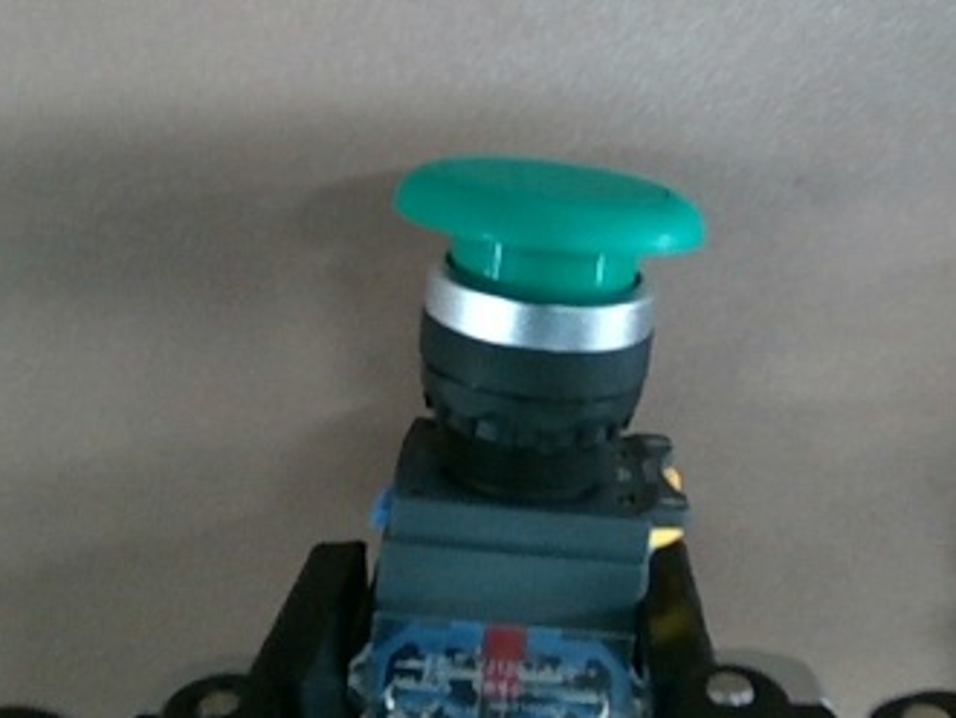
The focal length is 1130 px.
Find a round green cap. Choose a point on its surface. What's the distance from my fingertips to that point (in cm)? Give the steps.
Where the fingertips would meet: pixel (497, 600), depth ≈ 16.4 cm
Round green cap: pixel (548, 233), depth ≈ 12.8 cm
Ahead = object depth - fingertip depth = 12.8 - 16.4 = -3.6 cm
Right of the fingertips ≈ 0.8 cm
Down from the fingertips ≈ -5.5 cm
Straight-line distance = √(ahead² + right² + down²) = √((-3.6)² + 0.8² + (-5.5)²) = 6.6 cm
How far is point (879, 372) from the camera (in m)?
0.178
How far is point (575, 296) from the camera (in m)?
0.132
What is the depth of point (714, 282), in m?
0.175
